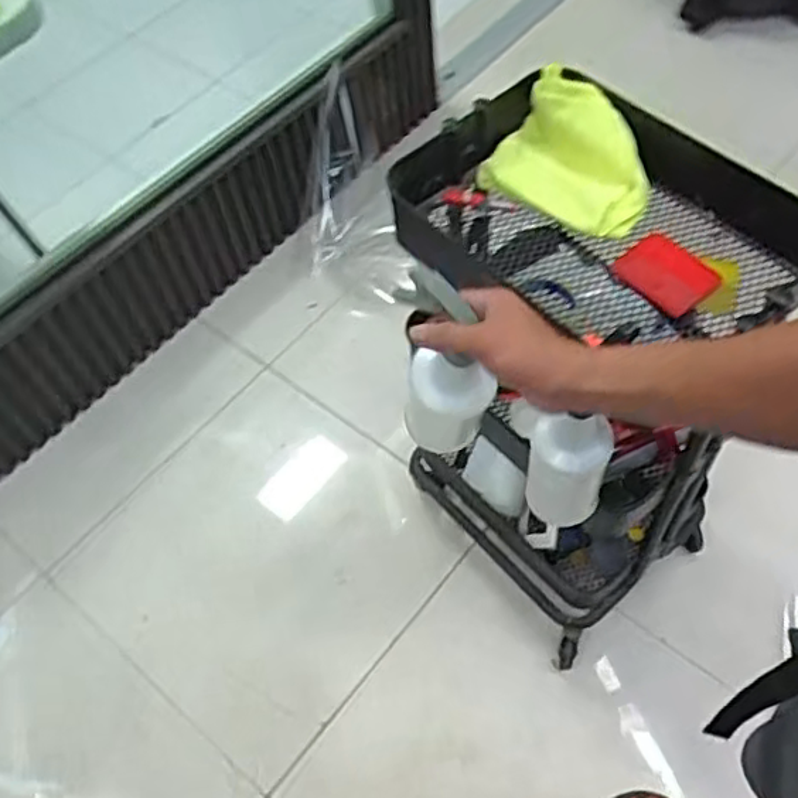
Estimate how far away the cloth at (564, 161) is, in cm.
94.6
